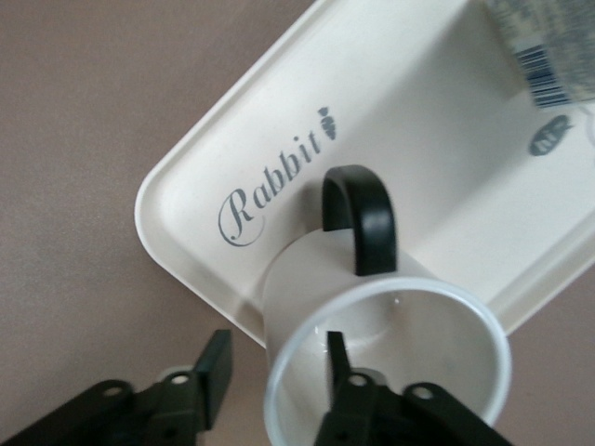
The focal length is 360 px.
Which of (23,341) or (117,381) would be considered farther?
(23,341)

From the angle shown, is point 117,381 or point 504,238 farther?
point 504,238

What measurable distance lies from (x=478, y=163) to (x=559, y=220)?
71 mm

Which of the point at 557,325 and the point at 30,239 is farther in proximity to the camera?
the point at 557,325

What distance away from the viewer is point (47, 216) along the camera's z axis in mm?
182

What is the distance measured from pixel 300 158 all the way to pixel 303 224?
3.6 centimetres

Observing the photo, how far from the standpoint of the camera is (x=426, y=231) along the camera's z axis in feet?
0.697

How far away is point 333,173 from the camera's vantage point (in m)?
0.152

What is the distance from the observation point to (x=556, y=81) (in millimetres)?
170

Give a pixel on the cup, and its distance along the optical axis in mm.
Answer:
(386, 348), 216 mm

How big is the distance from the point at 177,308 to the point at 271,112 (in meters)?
0.121

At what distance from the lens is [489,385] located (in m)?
0.143

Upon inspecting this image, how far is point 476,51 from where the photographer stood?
187 millimetres

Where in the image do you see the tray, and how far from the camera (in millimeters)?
(187,223), 189 millimeters

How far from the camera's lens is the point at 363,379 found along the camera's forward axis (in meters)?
0.117

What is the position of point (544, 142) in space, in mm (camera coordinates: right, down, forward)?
(142, -49, 208)

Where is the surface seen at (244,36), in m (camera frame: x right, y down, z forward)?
(-0.027, -0.091, 0.171)

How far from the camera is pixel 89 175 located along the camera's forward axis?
7.05 inches

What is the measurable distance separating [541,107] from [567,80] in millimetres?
33
